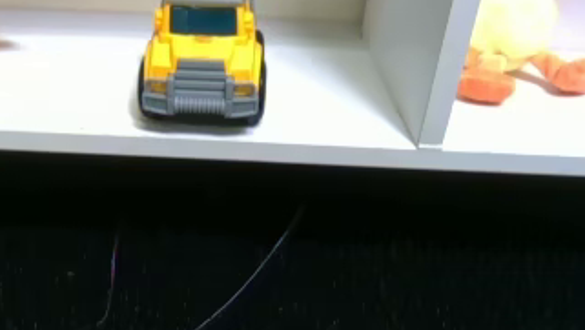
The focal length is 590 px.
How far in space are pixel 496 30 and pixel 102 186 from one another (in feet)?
0.892

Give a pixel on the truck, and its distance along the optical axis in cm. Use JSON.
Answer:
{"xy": [203, 41], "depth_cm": 27.7}

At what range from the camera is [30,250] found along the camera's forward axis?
0.342m

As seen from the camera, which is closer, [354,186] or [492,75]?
[492,75]

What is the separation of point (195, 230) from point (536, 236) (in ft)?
0.738

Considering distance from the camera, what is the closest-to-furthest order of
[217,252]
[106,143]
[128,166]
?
[106,143] < [217,252] < [128,166]

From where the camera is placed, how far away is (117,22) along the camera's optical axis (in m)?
0.427

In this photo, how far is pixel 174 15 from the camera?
275mm

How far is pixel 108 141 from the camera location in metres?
0.287

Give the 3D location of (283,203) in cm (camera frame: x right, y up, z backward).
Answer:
(-0.7, -2.7, -41.5)

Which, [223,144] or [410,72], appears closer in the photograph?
[223,144]

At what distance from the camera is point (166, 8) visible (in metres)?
0.275

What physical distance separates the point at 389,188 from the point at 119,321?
0.742ft

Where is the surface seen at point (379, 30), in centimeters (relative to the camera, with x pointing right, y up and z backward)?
(5.3, 8.4, -38.9)

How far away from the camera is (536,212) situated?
439 mm

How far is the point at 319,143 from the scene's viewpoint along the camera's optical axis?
298 mm

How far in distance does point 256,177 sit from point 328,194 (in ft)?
0.179

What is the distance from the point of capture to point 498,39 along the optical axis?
14.48 inches
